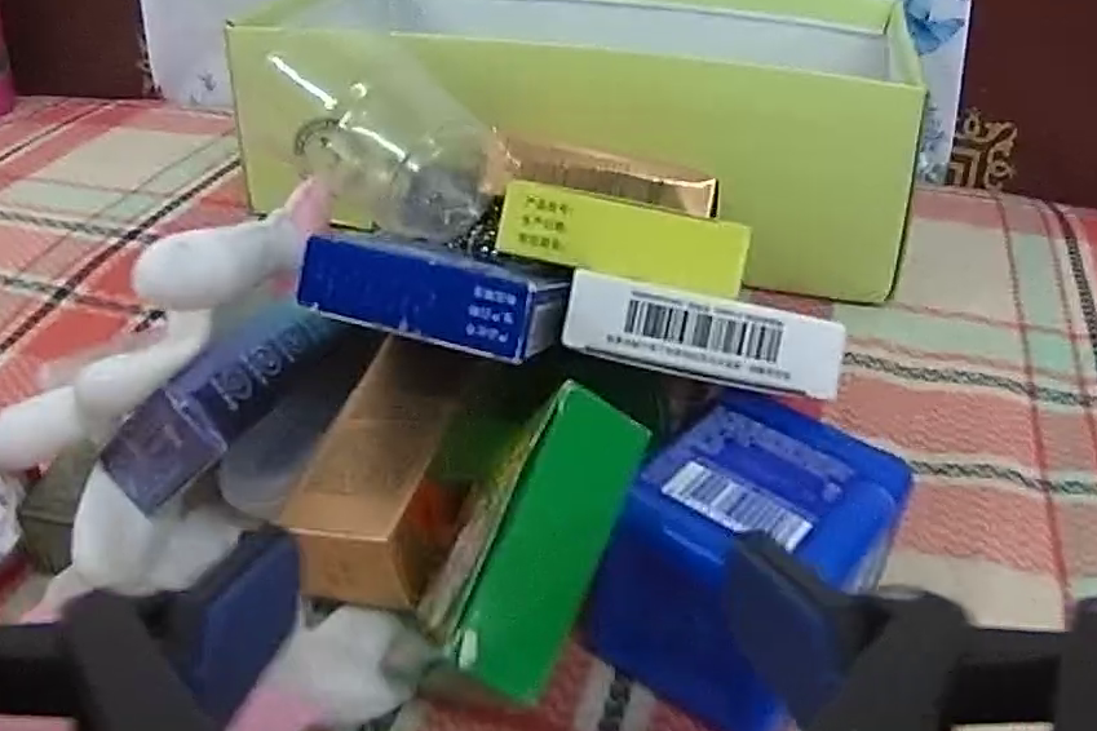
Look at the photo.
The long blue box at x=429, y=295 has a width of 2.1cm.
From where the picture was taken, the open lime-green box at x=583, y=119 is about 34.1cm away.
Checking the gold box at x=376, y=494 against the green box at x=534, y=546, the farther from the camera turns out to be the gold box.
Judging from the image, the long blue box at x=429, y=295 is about 6.2cm long.
